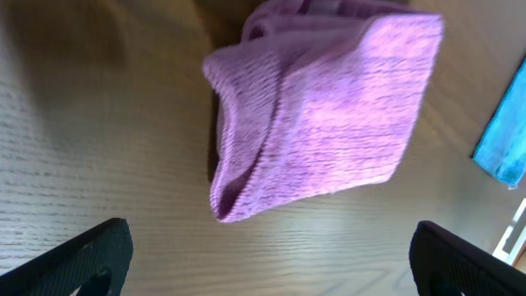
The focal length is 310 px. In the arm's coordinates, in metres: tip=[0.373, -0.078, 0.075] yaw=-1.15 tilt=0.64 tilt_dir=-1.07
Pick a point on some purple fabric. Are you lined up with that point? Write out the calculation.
Purple fabric: pixel (320, 79)
Going straight down, the gripper lands at: (167, 137)
Error right in the picture ≈ 0.056 m
Error up in the picture ≈ 0.033 m
Picture right, in the arm's axes = (cos(yaw), sin(yaw)) = (cos(-1.15), sin(-1.15)) = (0.408, -0.913)
Picture up, in the arm's axes = (-sin(yaw), cos(yaw)) = (0.913, 0.408)
Move = error right · picture right + error up · picture up = 0.056 · (0.408, -0.913) + 0.033 · (0.913, 0.408) = (0.053, -0.038) m
Goal = tip + move = (0.373, -0.078) + (0.053, -0.038) = (0.426, -0.116) m
Distance to move = √(0.053² + (-0.038)²) = 0.065 m
Lined up (within 0.02 m)? 0.065 ≥ 0.02, so no
